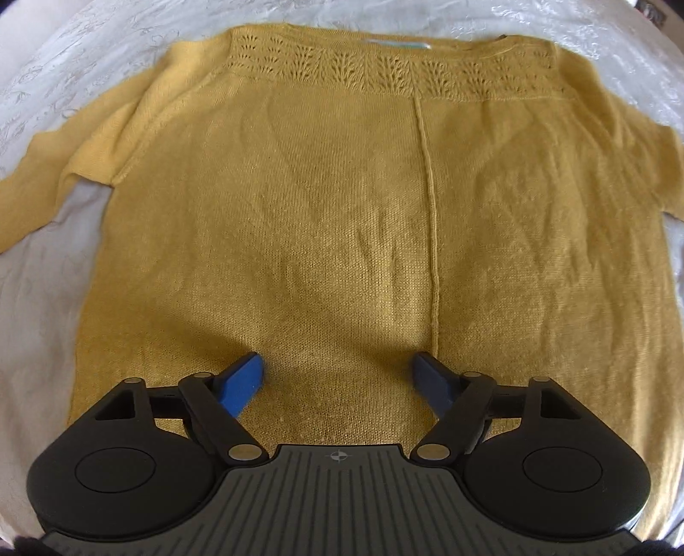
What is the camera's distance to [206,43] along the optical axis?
0.636 feet

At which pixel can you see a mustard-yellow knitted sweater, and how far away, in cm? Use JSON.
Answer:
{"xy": [342, 223], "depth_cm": 13.6}

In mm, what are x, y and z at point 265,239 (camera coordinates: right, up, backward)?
(-32, 21, -136)

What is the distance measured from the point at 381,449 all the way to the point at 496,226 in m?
0.113

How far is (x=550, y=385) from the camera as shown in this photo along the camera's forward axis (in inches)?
3.12

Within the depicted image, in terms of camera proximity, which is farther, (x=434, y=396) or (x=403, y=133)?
(x=403, y=133)

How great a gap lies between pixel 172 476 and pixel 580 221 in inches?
7.69

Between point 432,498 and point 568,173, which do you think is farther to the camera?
point 568,173

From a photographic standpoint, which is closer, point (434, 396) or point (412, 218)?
point (434, 396)

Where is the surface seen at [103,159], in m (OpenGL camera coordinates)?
(-0.168, 0.091, -0.165)

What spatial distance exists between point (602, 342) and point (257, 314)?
6.38 inches

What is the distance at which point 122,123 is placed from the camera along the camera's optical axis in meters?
0.173

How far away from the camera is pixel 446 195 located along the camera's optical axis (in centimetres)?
13.7

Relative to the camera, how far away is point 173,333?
12.8 cm

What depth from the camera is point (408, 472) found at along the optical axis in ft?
0.178

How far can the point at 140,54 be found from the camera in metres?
0.207

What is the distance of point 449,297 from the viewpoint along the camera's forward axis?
0.411 ft

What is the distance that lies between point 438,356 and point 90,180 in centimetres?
24.3
